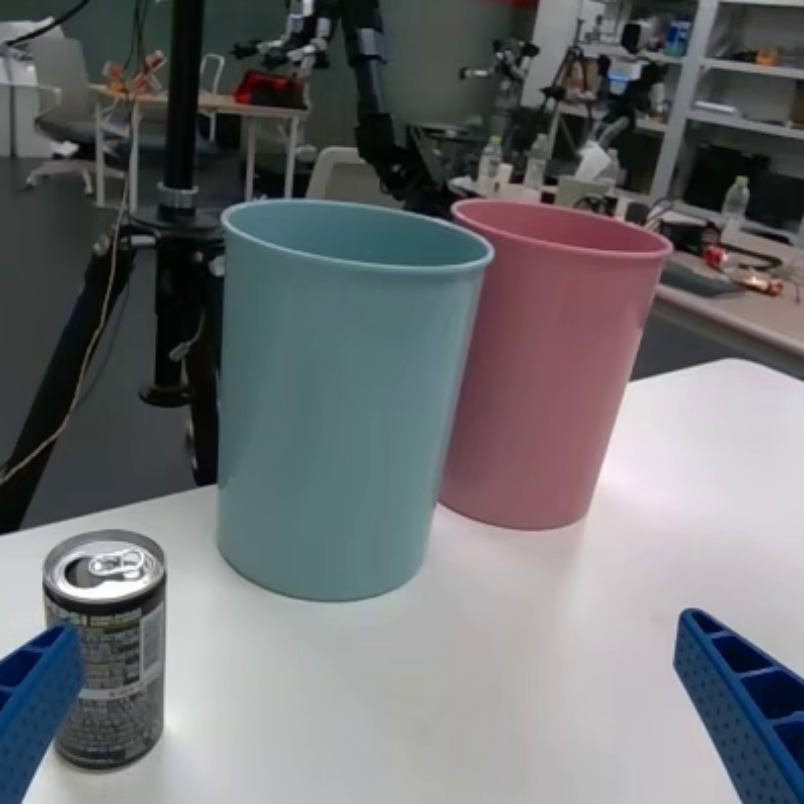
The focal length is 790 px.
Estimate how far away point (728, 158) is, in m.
7.017
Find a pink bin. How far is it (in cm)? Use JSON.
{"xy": [560, 320], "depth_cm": 53.7}
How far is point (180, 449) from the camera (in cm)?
240.6
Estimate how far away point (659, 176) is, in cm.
741.8
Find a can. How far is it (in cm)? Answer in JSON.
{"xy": [116, 594], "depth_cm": 33.2}
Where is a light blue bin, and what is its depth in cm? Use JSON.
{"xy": [344, 364], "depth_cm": 43.1}
